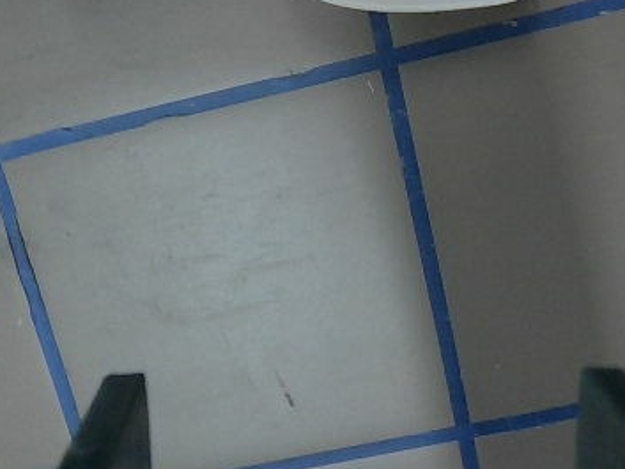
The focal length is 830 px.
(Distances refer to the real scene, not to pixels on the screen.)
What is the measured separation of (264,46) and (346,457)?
0.260 m

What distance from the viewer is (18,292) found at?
505 millimetres

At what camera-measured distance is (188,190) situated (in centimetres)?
48.4

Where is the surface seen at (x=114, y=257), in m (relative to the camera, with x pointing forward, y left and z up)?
(0.497, 0.119, -0.014)

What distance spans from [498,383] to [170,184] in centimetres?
23.1

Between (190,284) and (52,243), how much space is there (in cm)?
8.6

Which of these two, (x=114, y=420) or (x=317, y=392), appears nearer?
(x=114, y=420)

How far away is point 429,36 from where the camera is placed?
1.491 feet

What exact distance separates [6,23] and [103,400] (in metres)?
0.384

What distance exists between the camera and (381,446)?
526mm

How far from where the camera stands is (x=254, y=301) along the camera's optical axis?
502 mm

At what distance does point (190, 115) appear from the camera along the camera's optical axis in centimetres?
47.1

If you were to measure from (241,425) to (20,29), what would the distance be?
27.3 centimetres

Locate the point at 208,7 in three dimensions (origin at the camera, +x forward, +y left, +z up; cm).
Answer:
(45.4, 5.8, 12.6)

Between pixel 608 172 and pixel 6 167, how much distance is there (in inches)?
13.73

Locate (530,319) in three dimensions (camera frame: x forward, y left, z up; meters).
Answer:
(0.499, -0.130, -0.050)

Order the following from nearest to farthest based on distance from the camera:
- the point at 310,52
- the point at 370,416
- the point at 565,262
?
the point at 310,52 < the point at 565,262 < the point at 370,416

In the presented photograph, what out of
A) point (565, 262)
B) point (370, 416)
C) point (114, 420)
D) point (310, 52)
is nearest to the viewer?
point (114, 420)

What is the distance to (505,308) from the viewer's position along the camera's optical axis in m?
0.498

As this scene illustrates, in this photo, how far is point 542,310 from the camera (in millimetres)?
497

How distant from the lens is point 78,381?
0.521m

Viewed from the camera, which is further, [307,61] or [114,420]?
[307,61]

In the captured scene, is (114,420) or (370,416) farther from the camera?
(370,416)
